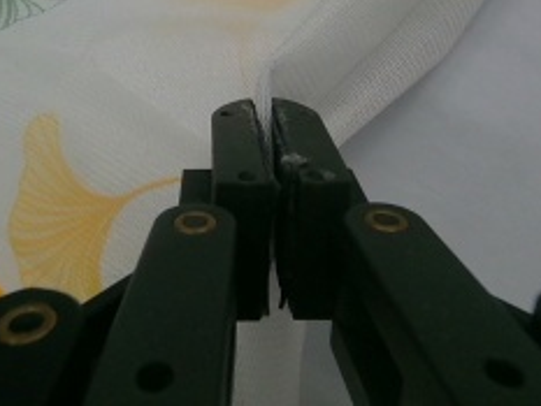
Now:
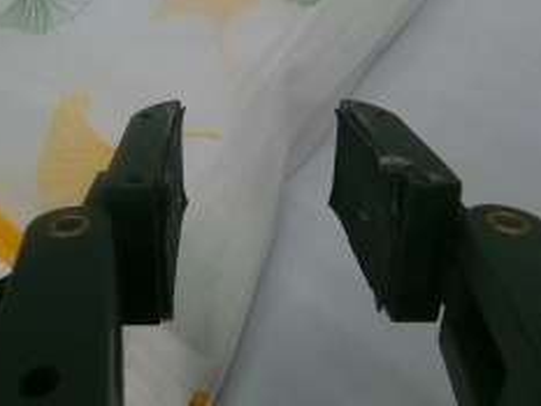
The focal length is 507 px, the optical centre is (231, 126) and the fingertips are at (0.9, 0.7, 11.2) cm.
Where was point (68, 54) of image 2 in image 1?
[39, 61]
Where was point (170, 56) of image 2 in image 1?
[162, 63]
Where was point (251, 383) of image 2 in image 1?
out of view
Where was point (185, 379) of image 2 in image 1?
out of view
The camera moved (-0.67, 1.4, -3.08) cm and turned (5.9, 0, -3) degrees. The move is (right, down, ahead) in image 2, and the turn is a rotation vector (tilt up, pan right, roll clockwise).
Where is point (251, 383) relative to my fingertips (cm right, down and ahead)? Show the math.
Same point in image 1: out of view, so can't triangulate
Estimated depth ≈ 13.8 cm
Right of the camera = (x - centre x) · depth / focal length = (251 - 231) · 13.8 / 507 = 0.5 cm
Down from the camera = (y - centre y) · depth / focal length = (383 - 126) · 13.8 / 507 = 7.0 cm
From the fingertips = (right, down, depth) - fingertips = (0.5, 7.0, 13.8) - (0.9, 0.7, 11.2) = (-0.4, 6.3, 2.6) cm
Is that point where the fingertips would close? no
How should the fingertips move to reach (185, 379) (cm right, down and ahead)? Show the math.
Same point in image 1: out of view, so can't triangulate
Estimated depth ≈ 14.2 cm
Right of the camera = (x - centre x) · depth / focal length = (185 - 231) · 14.2 / 507 = -1.3 cm
Down from the camera = (y - centre y) · depth / focal length = (379 - 126) · 14.2 / 507 = 7.1 cm
From the fingertips = (right, down, depth) - fingertips = (-1.3, 7.1, 14.2) - (0.9, 0.7, 11.2) = (-2.2, 6.4, 3.0) cm
Is that point where the fingertips would close? no
